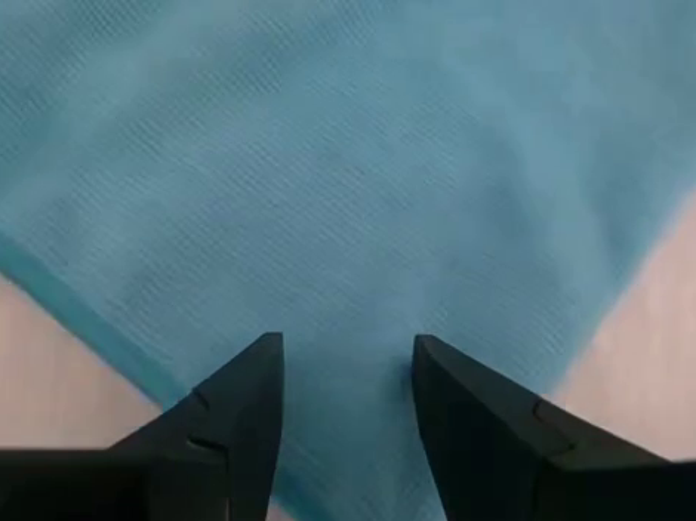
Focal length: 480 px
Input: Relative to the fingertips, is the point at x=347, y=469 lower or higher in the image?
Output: In the image, the point at x=347, y=469 appears lower than the fingertips.
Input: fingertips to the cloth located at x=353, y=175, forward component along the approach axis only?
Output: 3.5 centimetres or so.
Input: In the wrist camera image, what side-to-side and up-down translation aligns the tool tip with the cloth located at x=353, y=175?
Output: Translate 0.2 centimetres to the right and 3.4 centimetres up.
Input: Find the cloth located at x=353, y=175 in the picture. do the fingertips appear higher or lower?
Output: In the picture, the fingertips appear lower than the cloth located at x=353, y=175.
